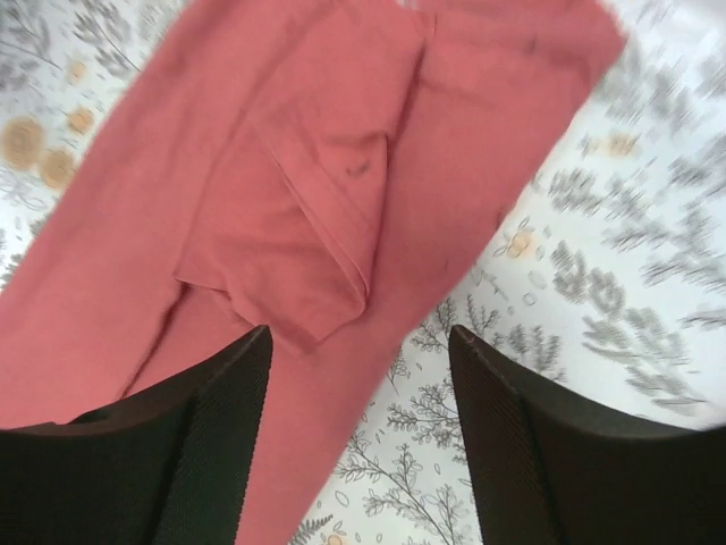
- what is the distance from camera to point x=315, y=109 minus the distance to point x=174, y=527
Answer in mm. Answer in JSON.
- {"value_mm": 191}
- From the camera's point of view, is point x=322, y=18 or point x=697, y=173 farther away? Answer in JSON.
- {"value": "point x=322, y=18"}
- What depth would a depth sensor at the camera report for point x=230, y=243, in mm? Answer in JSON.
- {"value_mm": 275}
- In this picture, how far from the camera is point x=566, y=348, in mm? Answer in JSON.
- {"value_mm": 239}
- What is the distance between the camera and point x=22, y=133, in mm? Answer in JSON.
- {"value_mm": 330}
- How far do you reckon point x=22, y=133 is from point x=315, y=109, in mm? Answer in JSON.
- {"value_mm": 235}
